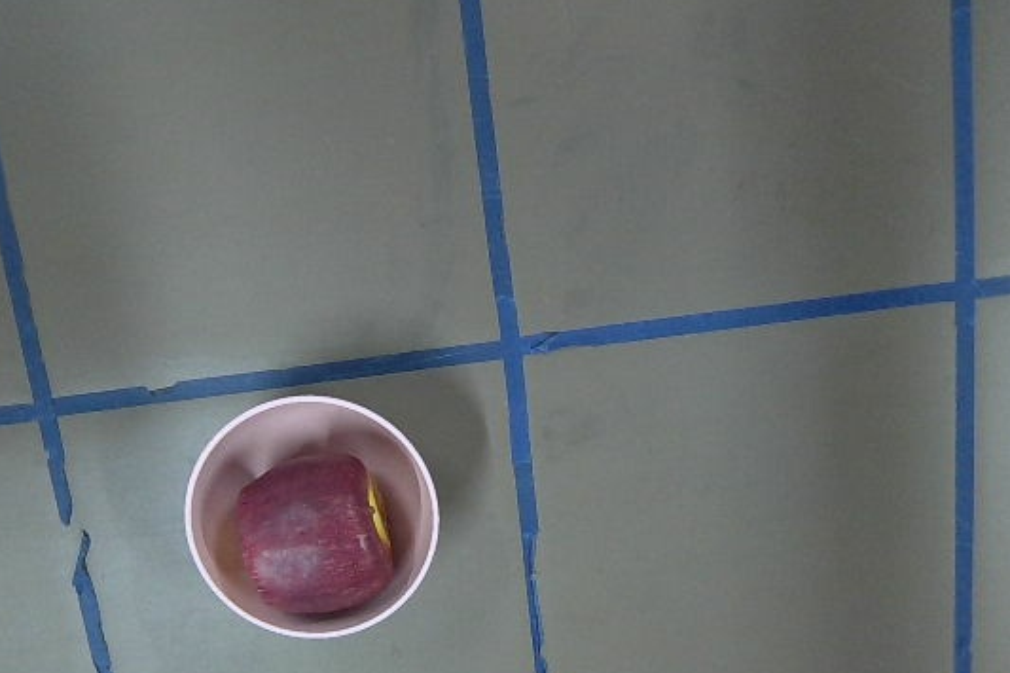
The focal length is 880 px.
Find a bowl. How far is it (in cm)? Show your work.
Location: (271, 433)
Endpoints: (184, 517), (438, 517)
Size in pixels = 438 − 184 = 254 px
Physical size ≈ 12.0 cm
Depth = focal length × physical size ÷ size in pixels = 880 × 12.0 ÷ 254 = 41.6 cm
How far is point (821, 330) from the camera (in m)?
0.45
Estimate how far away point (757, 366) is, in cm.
45.4
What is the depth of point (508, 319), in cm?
44.8
